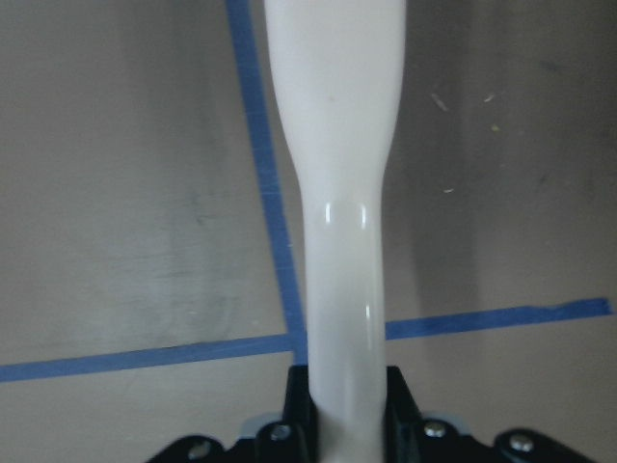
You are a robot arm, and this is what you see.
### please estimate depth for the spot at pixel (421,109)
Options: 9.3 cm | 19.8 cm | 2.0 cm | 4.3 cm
19.8 cm

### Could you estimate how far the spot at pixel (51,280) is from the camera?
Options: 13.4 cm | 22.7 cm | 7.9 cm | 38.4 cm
22.7 cm

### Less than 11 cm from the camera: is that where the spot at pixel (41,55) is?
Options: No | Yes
No

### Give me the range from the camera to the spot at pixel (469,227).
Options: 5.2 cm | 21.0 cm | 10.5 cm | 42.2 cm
21.0 cm

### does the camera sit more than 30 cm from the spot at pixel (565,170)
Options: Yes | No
No

